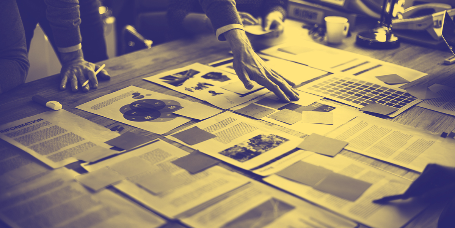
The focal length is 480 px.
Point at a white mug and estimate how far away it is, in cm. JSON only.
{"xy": [336, 29], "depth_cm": 148.6}
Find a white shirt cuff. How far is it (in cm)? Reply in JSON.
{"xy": [226, 29], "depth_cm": 121.3}
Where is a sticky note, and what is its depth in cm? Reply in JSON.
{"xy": [342, 186], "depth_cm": 81.2}
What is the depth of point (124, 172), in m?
0.85
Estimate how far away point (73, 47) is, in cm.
122.9
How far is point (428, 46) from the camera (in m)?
1.49
